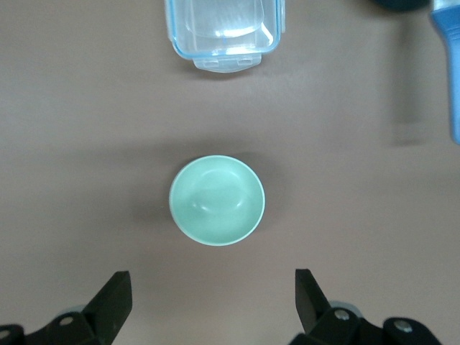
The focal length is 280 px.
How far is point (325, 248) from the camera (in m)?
0.46
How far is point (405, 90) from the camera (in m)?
0.40
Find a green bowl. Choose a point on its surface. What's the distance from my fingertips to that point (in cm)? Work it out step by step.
Where the fingertips would meet: pixel (213, 274), depth ≈ 16.4 cm
Green bowl: pixel (216, 193), depth ≈ 43.5 cm
Ahead = object depth − fingertip depth = 43.5 − 16.4 = 27.1 cm
Right of the fingertips ≈ -1.3 cm
Down from the fingertips ≈ -2.8 cm
Distance = √(ahead² + right² + down²) = √(27.1² + (-1.3)² + (-2.8)²) = 27.3 cm
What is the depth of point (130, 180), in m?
0.44
